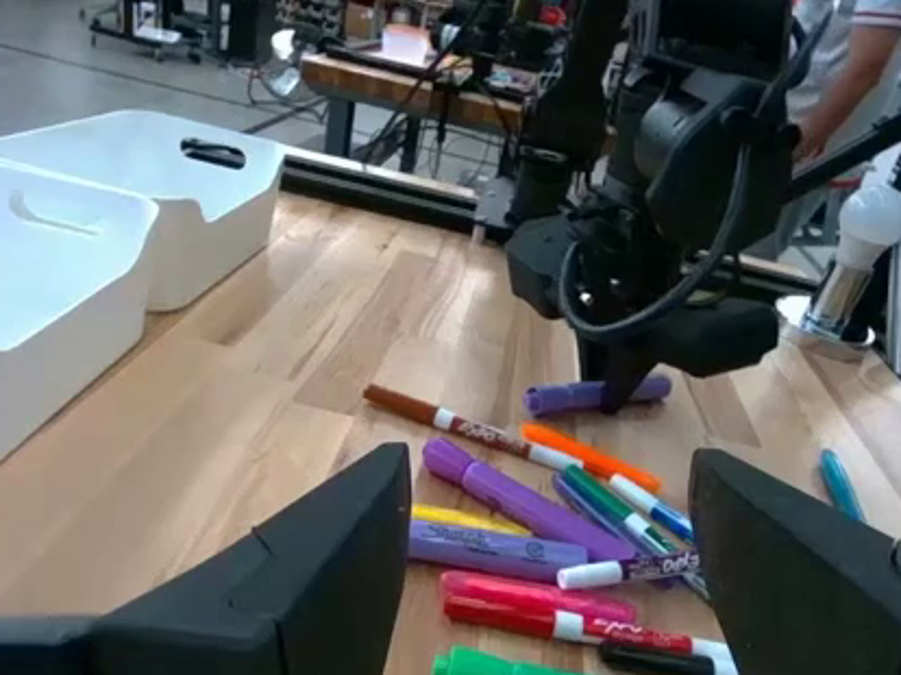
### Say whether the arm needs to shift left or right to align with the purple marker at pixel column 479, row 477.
Left

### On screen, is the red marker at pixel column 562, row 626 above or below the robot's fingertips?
Below

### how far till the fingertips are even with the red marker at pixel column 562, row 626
13.8 cm

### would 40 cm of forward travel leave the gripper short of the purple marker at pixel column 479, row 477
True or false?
False

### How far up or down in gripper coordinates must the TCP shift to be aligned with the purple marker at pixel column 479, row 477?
12.4 cm down

